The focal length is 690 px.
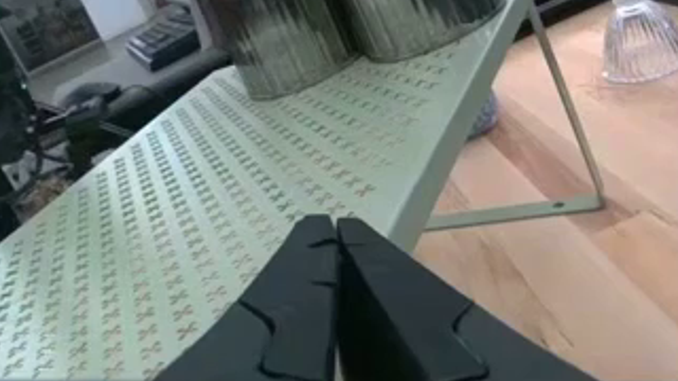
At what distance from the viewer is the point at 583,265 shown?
1.322 ft

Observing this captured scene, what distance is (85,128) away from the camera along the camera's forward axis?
2.504 ft

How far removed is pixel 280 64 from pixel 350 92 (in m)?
0.052

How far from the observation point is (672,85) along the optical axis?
0.542m

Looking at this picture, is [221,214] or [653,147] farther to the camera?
[653,147]

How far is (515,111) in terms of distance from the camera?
1.993ft

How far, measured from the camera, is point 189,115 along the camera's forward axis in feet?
1.355

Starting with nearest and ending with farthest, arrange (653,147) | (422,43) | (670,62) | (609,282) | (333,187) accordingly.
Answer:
1. (333,187)
2. (422,43)
3. (609,282)
4. (653,147)
5. (670,62)

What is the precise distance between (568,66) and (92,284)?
1.711ft

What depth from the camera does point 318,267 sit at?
86mm

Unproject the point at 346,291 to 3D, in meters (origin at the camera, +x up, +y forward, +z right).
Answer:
(-0.013, 0.091, 0.001)

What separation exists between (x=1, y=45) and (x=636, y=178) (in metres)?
0.563

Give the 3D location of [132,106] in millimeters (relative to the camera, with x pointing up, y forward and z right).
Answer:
(127, 1015, -315)

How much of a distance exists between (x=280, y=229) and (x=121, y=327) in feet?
0.199

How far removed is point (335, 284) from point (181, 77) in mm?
1019

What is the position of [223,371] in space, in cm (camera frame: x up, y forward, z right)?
(-1.6, 6.2, -1.0)

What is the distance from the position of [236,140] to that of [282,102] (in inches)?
1.53

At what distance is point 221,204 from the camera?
0.896 feet

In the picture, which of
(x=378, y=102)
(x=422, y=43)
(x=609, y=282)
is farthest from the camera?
(x=609, y=282)

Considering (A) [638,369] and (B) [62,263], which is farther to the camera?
(A) [638,369]

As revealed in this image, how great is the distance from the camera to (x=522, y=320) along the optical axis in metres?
0.383

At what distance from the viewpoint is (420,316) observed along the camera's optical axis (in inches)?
2.94

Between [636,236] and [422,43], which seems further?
[636,236]
